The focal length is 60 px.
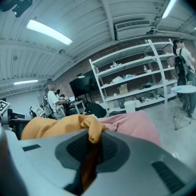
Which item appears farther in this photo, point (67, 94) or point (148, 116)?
point (67, 94)

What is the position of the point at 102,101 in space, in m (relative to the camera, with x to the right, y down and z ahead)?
(0.177, 0.143, 2.522)

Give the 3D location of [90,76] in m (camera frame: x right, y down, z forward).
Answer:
(-0.252, -0.759, 2.023)

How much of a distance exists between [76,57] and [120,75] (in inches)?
86.97

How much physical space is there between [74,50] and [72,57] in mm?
464

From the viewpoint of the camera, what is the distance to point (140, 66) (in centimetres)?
179.1

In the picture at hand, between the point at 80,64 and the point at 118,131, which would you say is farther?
the point at 80,64

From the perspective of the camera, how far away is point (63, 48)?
1567 mm

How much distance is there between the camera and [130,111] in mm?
1488

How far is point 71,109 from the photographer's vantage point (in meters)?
2.056

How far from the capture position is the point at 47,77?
2.775 meters

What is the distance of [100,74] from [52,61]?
227.6 centimetres

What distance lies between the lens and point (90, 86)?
2145 mm

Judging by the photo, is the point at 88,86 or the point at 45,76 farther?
the point at 45,76

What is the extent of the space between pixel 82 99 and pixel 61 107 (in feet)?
5.596

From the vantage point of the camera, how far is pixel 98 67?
7.304ft

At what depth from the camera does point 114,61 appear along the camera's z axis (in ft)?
6.561

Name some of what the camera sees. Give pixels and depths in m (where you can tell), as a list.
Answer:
- armchair (131, 123): 0.179 m
- cushion (53, 124)
